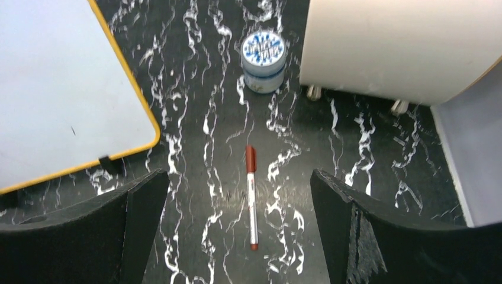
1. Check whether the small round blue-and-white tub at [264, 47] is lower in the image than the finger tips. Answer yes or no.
no
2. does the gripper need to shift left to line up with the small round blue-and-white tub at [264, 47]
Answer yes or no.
no
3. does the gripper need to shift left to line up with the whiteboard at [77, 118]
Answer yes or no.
yes
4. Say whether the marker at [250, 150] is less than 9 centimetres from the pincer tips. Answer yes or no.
no
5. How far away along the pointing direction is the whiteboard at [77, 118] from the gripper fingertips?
approx. 15.6 centimetres
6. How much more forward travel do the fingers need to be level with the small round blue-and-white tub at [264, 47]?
approx. 25.3 centimetres
